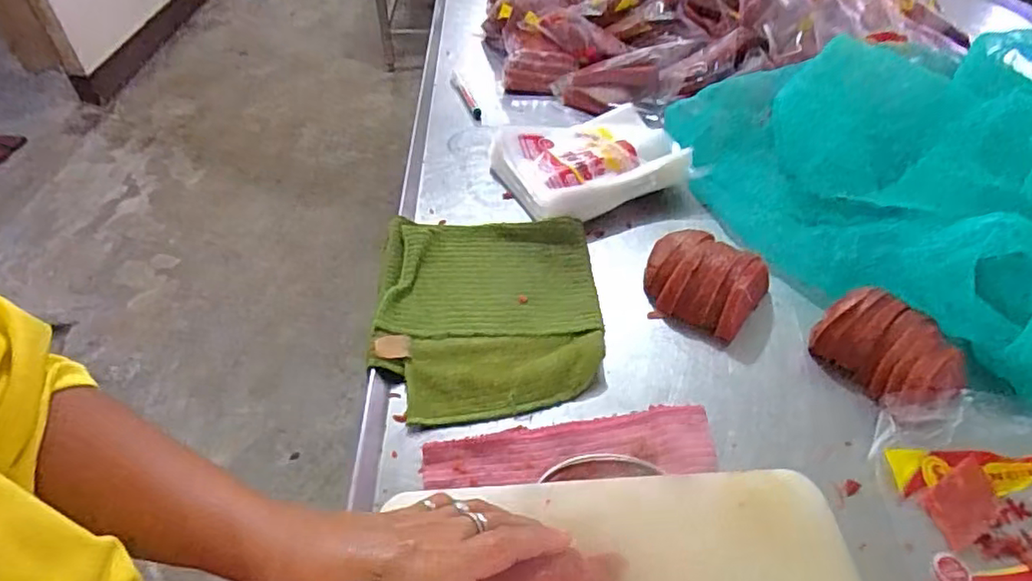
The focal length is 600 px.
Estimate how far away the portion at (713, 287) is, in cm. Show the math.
Edge pixels: (647, 259), (760, 302)
Physical size ≈ 11.1 cm
Size in pixels = √((760 - 647)² + (302 - 259)²) = 121 px
Depth = focal length · physical size / size in pixels = 600 · 11.1 / 121 = 55.0 cm
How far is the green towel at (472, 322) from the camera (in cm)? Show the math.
Edge pixels: (372, 322), (603, 322)
Physical size ≈ 21.1 cm
Size in pixels = 603 - 372 = 231 px
Depth = focal length · physical size / size in pixels = 600 · 21.1 / 231 = 54.8 cm
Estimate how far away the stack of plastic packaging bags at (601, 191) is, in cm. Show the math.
Edge pixels: (500, 184), (687, 148)
Physical size ≈ 22.3 cm
Size in pixels = √((687 - 500)² + (184 - 148)²) = 190 px
Depth = focal length · physical size / size in pixels = 600 · 22.3 / 190 = 70.4 cm
